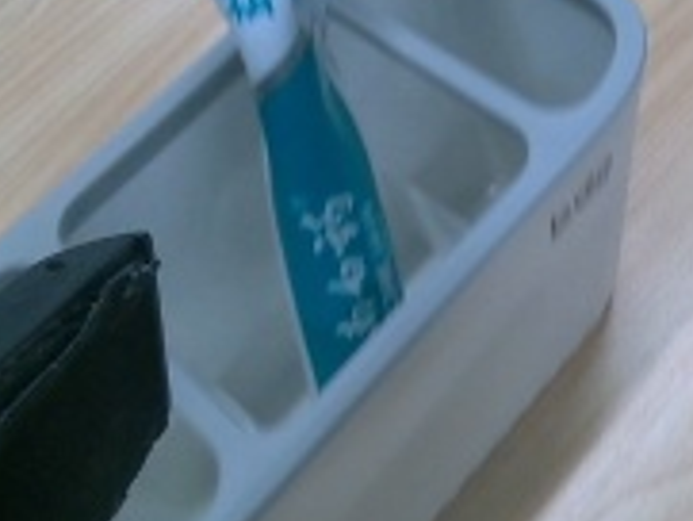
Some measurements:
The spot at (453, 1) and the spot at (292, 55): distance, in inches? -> Straight line: 2.4 inches.
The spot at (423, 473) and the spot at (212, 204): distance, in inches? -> Straight line: 3.1 inches.
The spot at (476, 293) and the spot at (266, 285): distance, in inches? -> Straight line: 3.1 inches.
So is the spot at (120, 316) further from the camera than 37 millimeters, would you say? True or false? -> True.
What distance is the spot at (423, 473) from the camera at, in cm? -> It's roughly 19.6 centimeters from the lens.
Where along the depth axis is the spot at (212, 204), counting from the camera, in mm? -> Looks like 191 millimeters.
